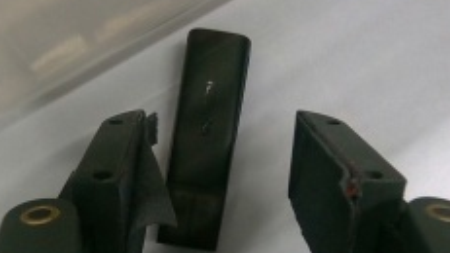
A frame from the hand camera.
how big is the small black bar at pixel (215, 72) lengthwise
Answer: Measured end to end, the small black bar at pixel (215, 72) is approximately 2.3 inches.
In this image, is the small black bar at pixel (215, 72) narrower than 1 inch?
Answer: Yep
